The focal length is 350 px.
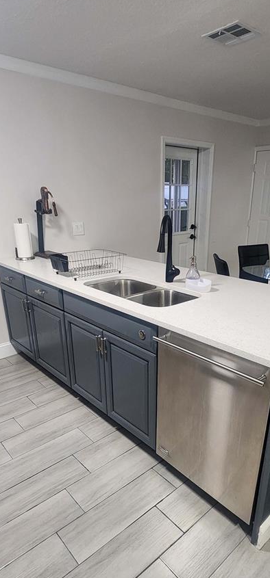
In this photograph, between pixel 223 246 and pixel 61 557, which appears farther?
pixel 223 246

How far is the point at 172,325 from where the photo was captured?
1504mm

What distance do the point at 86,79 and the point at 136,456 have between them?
10.4ft

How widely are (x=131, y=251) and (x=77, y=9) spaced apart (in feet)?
7.29

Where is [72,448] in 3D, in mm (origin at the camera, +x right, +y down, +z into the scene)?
(-377, 964, 2042)

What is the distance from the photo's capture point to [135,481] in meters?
1.77

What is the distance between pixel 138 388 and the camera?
185cm

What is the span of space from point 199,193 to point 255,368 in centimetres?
401

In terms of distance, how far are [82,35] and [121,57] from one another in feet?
1.53

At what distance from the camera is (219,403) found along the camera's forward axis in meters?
1.39

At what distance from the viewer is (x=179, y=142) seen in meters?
4.32

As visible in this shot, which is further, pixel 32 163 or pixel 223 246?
pixel 223 246

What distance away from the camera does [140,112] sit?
387 cm

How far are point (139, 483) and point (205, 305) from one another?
1000mm

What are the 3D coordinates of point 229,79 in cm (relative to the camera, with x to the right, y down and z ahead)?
(85, -184, 338)

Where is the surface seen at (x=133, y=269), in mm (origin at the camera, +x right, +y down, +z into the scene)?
(-3, -131, 2667)

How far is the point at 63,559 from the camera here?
1.38 meters

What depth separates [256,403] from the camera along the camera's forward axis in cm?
123

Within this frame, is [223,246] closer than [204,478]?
No

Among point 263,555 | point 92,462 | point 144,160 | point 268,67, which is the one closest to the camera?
point 263,555

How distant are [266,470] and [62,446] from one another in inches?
50.4

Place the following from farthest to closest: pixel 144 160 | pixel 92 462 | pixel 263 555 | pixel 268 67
1. pixel 144 160
2. pixel 268 67
3. pixel 92 462
4. pixel 263 555

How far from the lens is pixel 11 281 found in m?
2.99
